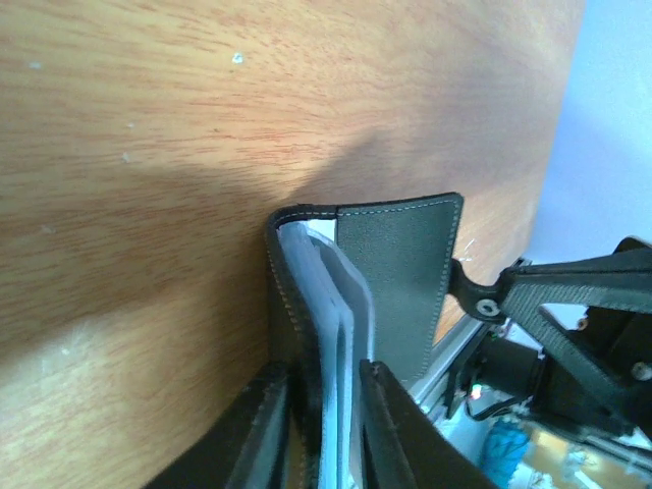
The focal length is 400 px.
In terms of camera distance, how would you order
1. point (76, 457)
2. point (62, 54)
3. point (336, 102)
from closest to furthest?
point (62, 54) → point (76, 457) → point (336, 102)

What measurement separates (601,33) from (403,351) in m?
0.643

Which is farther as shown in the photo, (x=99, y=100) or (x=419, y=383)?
(x=419, y=383)

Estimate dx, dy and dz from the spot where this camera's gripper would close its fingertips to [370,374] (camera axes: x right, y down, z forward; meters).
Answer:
(0.009, -0.006, -0.012)

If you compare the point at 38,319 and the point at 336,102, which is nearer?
the point at 38,319

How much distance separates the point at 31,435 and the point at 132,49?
0.093m

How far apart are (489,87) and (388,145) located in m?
0.158

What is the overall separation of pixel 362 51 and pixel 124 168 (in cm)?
11.0

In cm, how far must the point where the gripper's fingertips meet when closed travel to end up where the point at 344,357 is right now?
0.8

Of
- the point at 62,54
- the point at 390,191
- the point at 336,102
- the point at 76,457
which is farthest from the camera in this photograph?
the point at 390,191

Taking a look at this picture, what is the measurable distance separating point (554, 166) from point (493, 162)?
36.6 centimetres

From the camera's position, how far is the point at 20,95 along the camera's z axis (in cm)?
7.6

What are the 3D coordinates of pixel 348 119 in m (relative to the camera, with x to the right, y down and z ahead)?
(0.011, -0.051, 0.166)

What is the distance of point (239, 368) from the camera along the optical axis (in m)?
0.148

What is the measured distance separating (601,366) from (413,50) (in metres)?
0.167

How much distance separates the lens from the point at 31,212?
0.271 ft

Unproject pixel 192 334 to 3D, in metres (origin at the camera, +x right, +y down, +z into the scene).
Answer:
(-0.041, 0.029, 0.126)

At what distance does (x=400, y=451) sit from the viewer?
57mm

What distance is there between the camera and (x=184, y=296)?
0.393ft

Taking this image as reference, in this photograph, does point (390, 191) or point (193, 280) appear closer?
point (193, 280)

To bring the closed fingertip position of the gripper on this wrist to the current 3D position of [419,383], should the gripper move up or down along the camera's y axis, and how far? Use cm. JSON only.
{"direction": "down", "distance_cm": 8.9}

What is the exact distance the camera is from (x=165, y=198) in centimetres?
10.7

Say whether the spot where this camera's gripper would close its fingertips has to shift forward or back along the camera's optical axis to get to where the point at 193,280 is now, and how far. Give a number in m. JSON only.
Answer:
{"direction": "forward", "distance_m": 0.026}

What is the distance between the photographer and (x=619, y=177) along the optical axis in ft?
1.990

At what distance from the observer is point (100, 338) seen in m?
0.101

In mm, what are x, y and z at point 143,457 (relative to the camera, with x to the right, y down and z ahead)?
(-55, 67, 122)

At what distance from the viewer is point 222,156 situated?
11.9 centimetres
